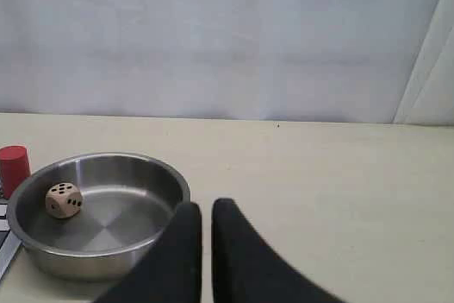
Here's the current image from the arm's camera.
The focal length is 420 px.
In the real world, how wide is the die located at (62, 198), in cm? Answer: 3.9 cm
